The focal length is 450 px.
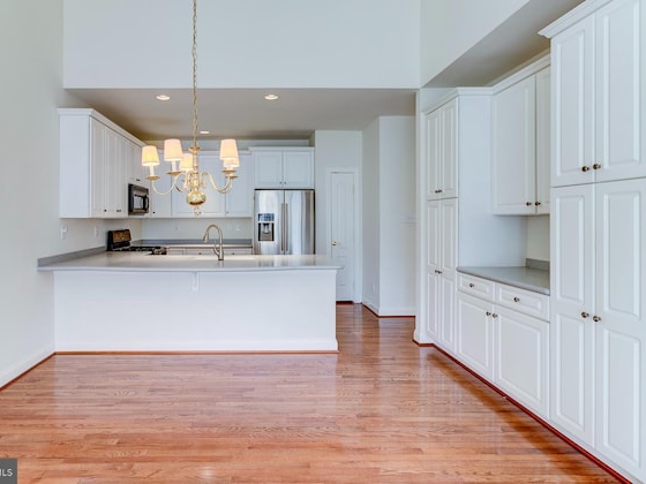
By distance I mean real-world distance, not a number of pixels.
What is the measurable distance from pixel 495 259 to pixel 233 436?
2.54 m

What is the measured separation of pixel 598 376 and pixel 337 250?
4.67m

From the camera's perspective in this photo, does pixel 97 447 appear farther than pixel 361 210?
No

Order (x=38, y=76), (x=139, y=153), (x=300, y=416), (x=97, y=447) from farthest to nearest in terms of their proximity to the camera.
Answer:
1. (x=139, y=153)
2. (x=38, y=76)
3. (x=300, y=416)
4. (x=97, y=447)

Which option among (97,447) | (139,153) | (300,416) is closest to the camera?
(97,447)

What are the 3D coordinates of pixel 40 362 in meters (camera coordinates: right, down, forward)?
(-2.45, 1.05, 3.82)

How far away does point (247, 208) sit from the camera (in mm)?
6808

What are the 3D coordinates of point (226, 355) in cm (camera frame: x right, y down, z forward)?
(-89, 104, 409)

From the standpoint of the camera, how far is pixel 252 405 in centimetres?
300

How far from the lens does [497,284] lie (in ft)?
10.3

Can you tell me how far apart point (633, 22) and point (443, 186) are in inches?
84.4

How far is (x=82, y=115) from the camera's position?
4102 mm

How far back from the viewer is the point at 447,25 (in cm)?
382

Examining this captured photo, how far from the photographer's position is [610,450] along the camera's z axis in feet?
7.00

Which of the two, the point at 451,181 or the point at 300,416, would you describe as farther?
the point at 451,181

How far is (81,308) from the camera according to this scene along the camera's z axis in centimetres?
412

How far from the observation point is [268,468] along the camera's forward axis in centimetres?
223

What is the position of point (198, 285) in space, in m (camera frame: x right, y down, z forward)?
(-1.15, 0.40, 4.13)

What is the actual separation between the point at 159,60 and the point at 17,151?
60.1 inches

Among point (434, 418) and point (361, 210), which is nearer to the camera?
point (434, 418)

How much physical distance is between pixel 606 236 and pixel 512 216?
5.48 feet

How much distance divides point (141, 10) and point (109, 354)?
324 centimetres

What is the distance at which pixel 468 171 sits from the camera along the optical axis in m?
3.78
